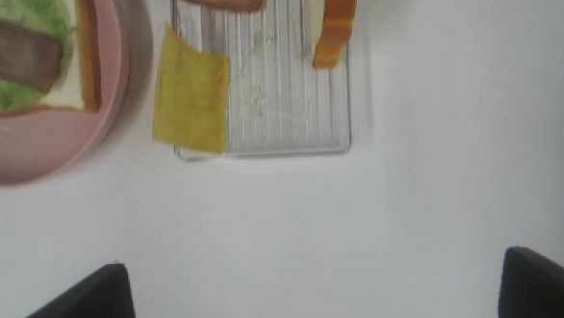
> If the jaws kept going straight ahead, would they pass within 1.4 cm of the tray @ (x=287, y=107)?
A. Yes
B. No
B
> Identify whether the sandwich @ (x=48, y=22) is left or right of the gripper in the image.
A. left
B. right
A
> How deep is the tray relative to the fingertips, in the gripper's pointing direction?
A. 55.3 cm
B. 28.8 cm
B
